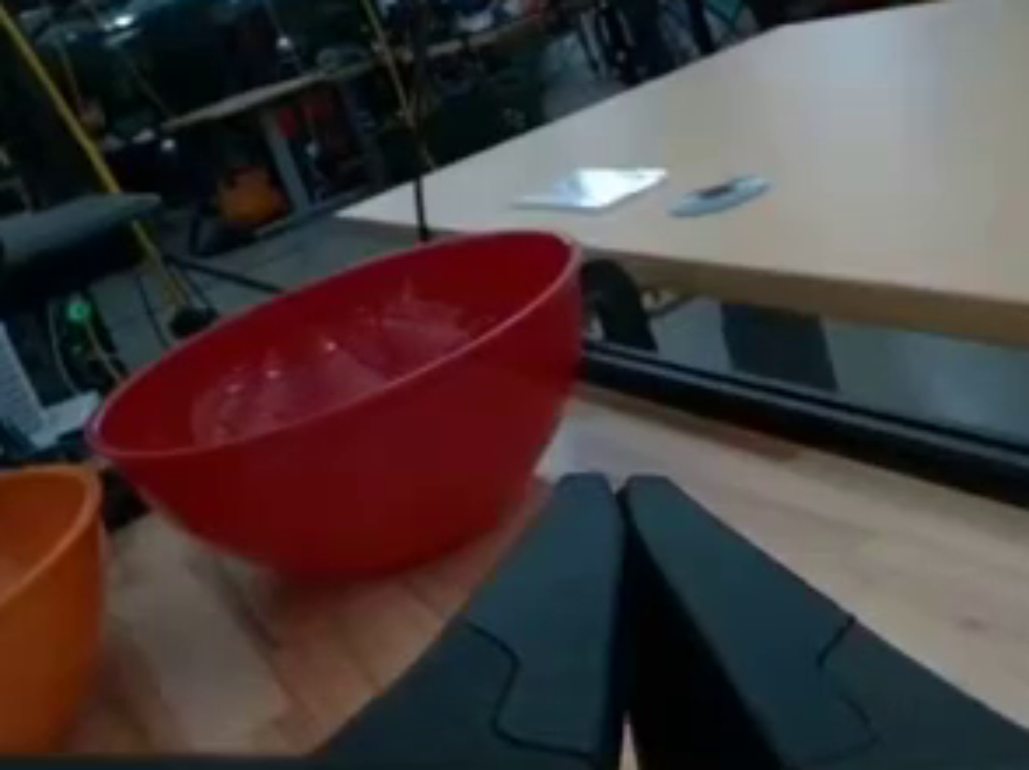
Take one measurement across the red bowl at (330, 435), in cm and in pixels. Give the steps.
Real size ≈ 20.2 cm
Edge pixels: (151, 503), (580, 342)
Size in the image = sqrt((580 - 151)^2 + (503 - 342)^2) = 458 px
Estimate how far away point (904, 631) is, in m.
0.388
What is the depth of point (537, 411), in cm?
50.5
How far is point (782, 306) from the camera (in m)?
0.667
